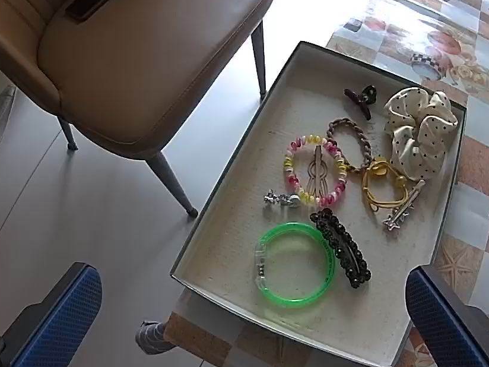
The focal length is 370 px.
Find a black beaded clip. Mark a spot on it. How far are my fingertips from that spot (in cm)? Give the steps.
Where the fingertips would meet: pixel (251, 257), depth ~ 13.1 cm
Black beaded clip: pixel (329, 225), depth ~ 33.7 cm
Ahead = object depth - fingertip depth = 33.7 - 13.1 = 20.6 cm
Right of the fingertips ~ 7.2 cm
Down from the fingertips ~ 2.6 cm
Straight-line distance = sqrt(ahead**2 + right**2 + down**2) = sqrt(20.6**2 + 7.2**2 + 2.6**2) = 22.0 cm
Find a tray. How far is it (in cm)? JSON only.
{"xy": [361, 325], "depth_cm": 30.5}
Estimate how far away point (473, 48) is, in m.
0.44
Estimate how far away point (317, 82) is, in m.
0.42
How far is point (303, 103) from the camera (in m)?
0.41
